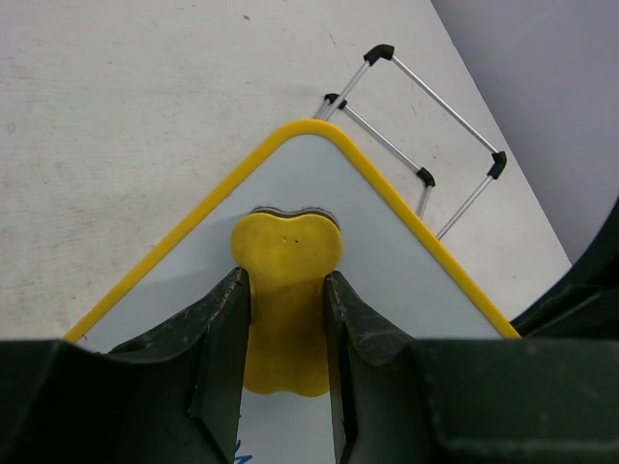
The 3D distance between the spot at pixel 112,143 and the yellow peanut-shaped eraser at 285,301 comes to 20.8 cm.
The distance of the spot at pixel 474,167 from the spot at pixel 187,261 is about 45.8 cm.
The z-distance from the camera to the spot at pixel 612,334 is 13.6 cm.
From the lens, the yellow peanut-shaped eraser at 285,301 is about 13.7 cm away.
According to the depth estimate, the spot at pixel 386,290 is 15.2 cm from the camera.
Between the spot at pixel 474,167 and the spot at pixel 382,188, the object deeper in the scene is the spot at pixel 474,167.
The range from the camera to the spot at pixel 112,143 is 27.2 cm.
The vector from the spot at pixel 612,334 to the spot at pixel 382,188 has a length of 9.9 cm.
